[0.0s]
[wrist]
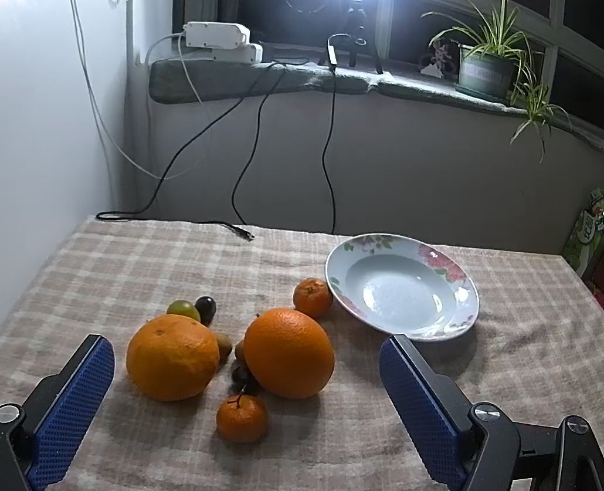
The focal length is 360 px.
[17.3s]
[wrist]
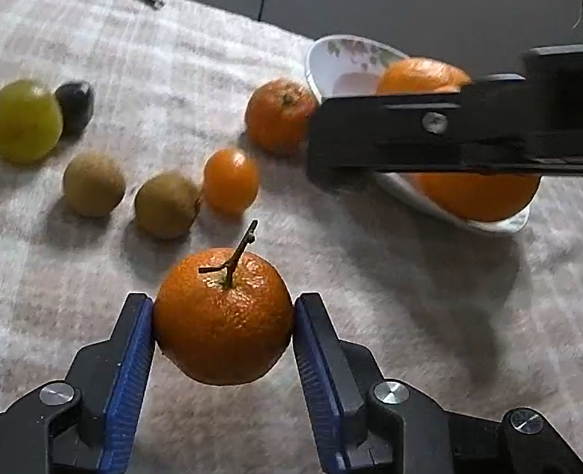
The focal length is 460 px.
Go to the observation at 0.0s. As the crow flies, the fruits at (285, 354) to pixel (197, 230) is 10.7 inches.
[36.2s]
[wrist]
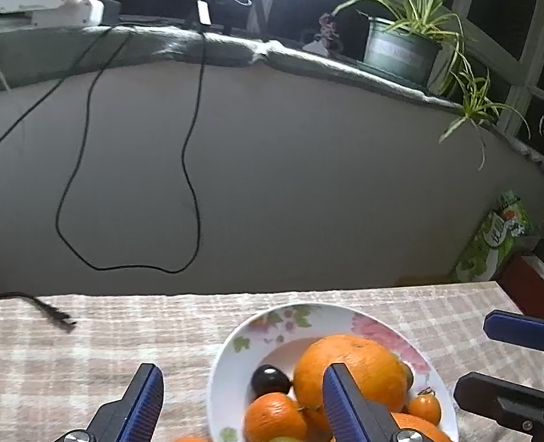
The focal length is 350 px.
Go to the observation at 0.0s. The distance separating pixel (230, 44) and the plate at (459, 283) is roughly 21.5 inches.
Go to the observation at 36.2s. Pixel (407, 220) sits 29.4 inches from the camera.
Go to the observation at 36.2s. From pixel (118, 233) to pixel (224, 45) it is 12.7 inches.
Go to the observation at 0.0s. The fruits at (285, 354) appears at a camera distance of 10.1 inches.
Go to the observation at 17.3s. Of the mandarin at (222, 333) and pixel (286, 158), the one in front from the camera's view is the mandarin at (222, 333).
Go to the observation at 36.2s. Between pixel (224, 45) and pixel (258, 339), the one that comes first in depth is pixel (258, 339).
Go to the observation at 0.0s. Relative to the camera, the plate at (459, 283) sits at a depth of 15.8 inches.
